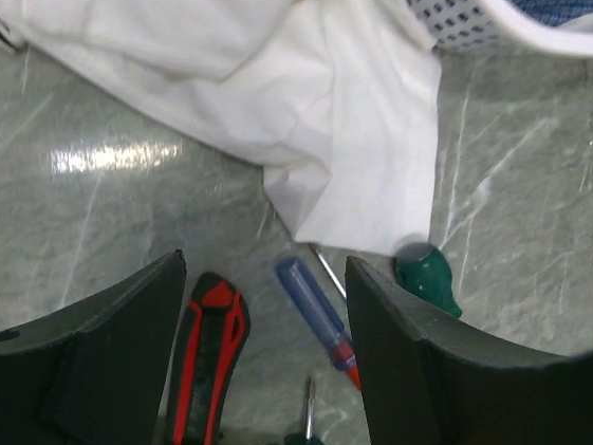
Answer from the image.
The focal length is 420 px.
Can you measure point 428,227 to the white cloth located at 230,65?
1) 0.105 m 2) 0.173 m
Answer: 2
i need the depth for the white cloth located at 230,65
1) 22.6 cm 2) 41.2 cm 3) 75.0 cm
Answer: 1
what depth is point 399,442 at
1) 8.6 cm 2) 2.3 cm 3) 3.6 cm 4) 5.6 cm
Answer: 1
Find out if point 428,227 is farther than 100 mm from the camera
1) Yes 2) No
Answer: 1
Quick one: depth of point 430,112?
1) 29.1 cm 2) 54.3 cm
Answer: 1
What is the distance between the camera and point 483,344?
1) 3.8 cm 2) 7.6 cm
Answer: 2
